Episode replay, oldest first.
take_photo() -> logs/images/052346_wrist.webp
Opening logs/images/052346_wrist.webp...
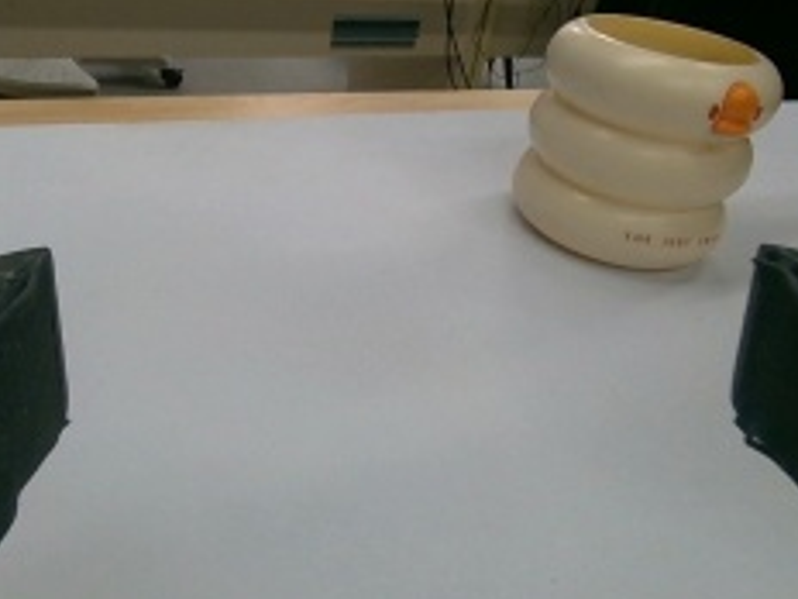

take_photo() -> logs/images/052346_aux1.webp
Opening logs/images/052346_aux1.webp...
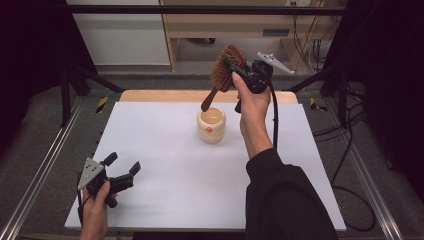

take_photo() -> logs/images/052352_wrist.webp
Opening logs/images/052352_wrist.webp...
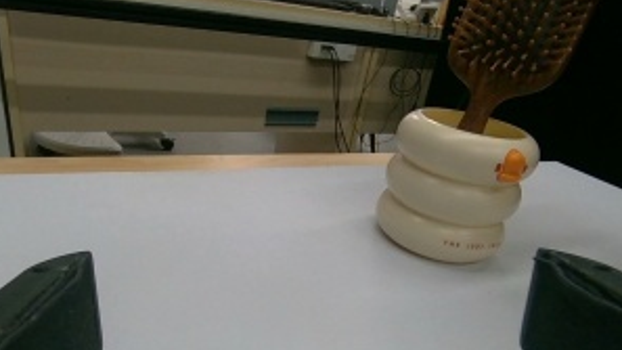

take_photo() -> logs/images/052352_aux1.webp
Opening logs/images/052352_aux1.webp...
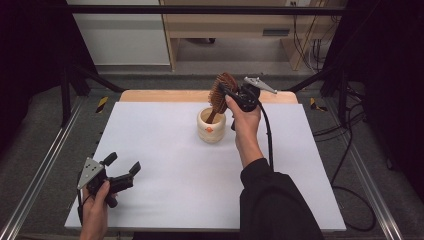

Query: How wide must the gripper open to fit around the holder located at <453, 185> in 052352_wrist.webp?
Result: 9.6 cm
